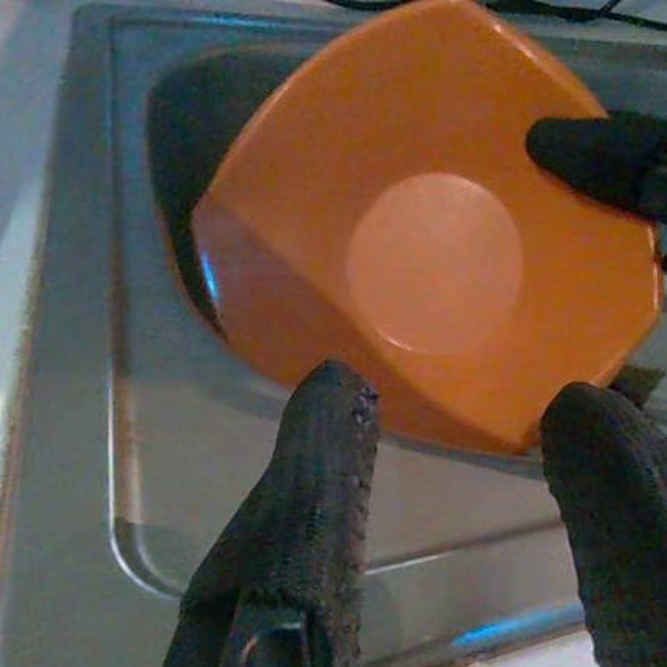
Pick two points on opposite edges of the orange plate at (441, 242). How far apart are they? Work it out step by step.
Physical span ≈ 16.8 cm
Opposite edges: (266, 105), (612, 375)
Span in pixels = √((612 - 266)² + (375 - 105)²) = 439 px
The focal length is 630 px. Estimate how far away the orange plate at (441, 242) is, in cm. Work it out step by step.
Depth = focal length × physical span / span in pixels = 630 × 16.8 / 439 = 24.1 cm
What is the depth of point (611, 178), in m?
0.226
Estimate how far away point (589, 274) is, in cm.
24.9
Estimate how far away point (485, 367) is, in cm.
25.9
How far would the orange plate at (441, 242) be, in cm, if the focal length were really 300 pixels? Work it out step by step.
Depth = focal length × physical span / span in pixels = 300 × 16.8 / 439 = 11.5 cm
